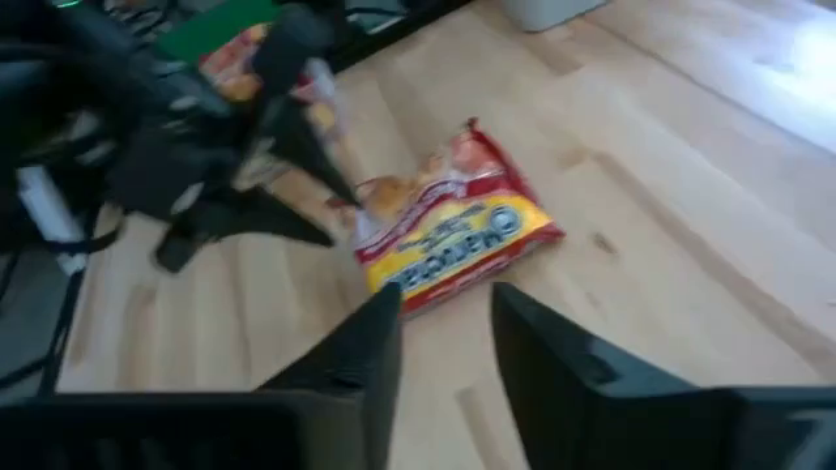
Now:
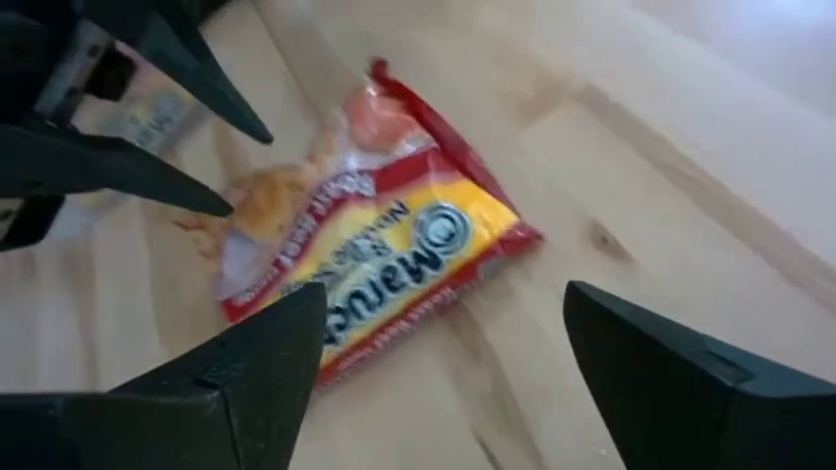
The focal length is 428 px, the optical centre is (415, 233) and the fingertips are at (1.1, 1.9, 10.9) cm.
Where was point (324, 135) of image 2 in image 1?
[434, 158]
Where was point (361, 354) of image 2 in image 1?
[445, 289]
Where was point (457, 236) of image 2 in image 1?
[514, 225]
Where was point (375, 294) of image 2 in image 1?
[461, 250]
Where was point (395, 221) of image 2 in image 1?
[477, 212]
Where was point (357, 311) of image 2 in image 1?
[447, 260]
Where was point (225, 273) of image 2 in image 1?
[359, 235]
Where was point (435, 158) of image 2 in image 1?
[504, 181]
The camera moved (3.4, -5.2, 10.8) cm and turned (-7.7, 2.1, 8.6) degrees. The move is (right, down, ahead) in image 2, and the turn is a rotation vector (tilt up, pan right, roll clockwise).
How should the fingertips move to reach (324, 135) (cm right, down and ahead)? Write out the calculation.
Same point in image 1: (434, 158)
Lens distortion: small
Corrected for the turn = (434, 158) rotated by (7.7, -2.1, -8.6) degrees = (402, 96)
Parallax in x = 402 − 324 = 78 px
Pixels from centre = 402 − 415 = -13 px
Depth = (focal length × move right − pixels from centre × move ahead) ÷ parallax = (428 × 3.4 − (-13) × 10.8) ÷ 78 = (1455.2 − (-140.4)) ÷ 78 = 1595.6 ÷ 78 = 20.5 cm
Right of the camera = (x − centre x) × depth ÷ focal length = (324 − 415) × 20.5 ÷ 428 = -4.4 cm
Down from the camera = (y − centre y) × depth ÷ focal length = (135 − 233) × 20.5 ÷ 428 = -4.7 cm
Offset = (right, down, depth) − fingertips = (-4.4, -4.7, 20.5) − (1.1, 1.9, 10.9) = (-5.5, -6.6, 9.6) cm
Between the fingers? no
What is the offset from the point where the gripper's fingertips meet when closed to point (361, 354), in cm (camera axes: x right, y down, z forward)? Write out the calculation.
Same point in image 1: (445, 289)
Lens distortion: small
Corrected for the turn = (445, 289) rotated by (7.7, -2.1, -8.6) degrees = (433, 227)
Parallax in y = 227 − 354 = -127 px
Pixels from centre = 227 − 233 = -6 px
Depth = (focal length × move down − pixels from centre × move ahead) ÷ parallax = (428 × (-5.2) − (-6) × 10.8) ÷ (-127) = (-2225.6 − (-64.8)) ÷ (-127) = -2160.8 ÷ (-127) = 17.0 cm
Right of the camera = (x − centre x) × depth ÷ focal length = (361 − 415) × 17.0 ÷ 428 = -2.1 cm
Down from the camera = (y − centre y) × depth ÷ focal length = (354 − 233) × 17.0 ÷ 428 = 4.8 cm
Offset = (right, down, depth) − fingertips = (-2.1, 4.8, 17.0) − (1.1, 1.9, 10.9) = (-3.2, 2.9, 6.1) cm
Between the fingers? no
